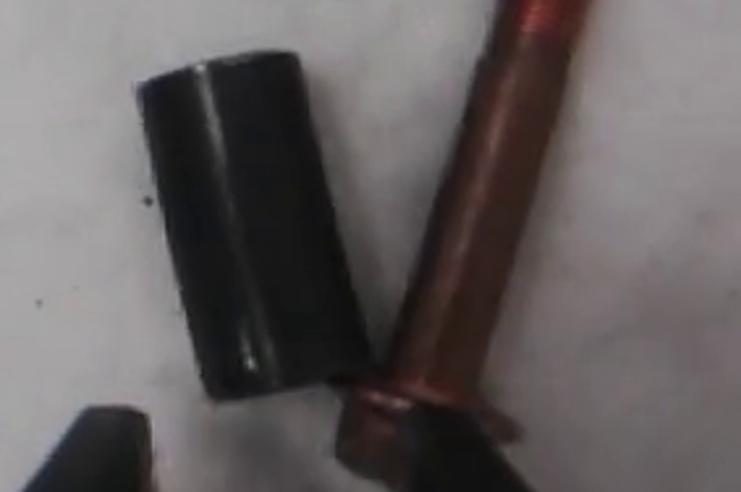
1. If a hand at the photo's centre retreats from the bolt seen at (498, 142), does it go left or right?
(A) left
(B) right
(A)
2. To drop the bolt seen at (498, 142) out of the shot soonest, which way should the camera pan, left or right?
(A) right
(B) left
(B)
